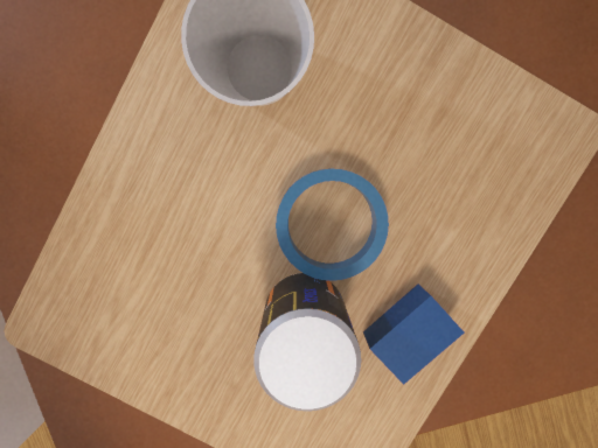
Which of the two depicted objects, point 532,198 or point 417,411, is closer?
point 532,198

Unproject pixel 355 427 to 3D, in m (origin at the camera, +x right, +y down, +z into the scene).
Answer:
(0.055, 0.197, 0.417)

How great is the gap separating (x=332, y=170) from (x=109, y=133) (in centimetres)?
19.9

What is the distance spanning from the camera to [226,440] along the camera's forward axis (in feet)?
1.37

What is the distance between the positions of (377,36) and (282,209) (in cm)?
17.0

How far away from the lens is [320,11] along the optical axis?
368mm

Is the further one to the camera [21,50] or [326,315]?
[21,50]

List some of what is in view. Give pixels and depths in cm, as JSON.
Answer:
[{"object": "can", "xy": [306, 344], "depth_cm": 29.1}, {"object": "block", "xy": [411, 334], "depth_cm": 36.5}, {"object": "cup", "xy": [248, 47], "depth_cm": 36.7}]

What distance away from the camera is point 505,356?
0.41 metres

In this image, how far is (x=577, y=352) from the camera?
1.345 ft

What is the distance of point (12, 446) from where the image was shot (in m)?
0.66

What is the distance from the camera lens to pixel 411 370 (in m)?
0.37

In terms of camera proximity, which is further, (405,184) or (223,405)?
(223,405)

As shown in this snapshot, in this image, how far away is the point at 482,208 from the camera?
0.39m

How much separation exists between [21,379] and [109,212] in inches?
20.37

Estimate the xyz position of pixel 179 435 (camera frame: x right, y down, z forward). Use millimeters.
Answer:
(-116, 206, 419)

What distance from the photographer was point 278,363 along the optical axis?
293 millimetres

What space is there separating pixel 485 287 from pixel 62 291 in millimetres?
391
